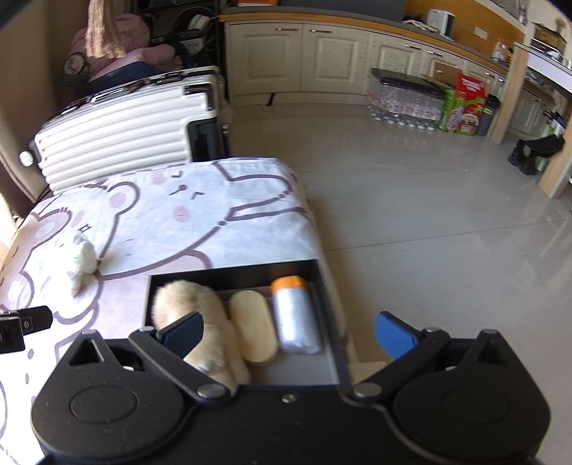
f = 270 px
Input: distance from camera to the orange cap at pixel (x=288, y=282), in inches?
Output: Around 12.3 in.
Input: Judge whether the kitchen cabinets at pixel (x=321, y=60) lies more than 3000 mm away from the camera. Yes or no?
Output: No.
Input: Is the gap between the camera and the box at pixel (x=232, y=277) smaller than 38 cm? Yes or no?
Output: Yes.
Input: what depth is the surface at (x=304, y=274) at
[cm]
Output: Around 32.0 cm.
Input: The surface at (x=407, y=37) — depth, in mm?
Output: Around 995 mm.
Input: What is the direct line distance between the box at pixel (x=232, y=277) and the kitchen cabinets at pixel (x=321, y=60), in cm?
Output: Around 128.8 cm.
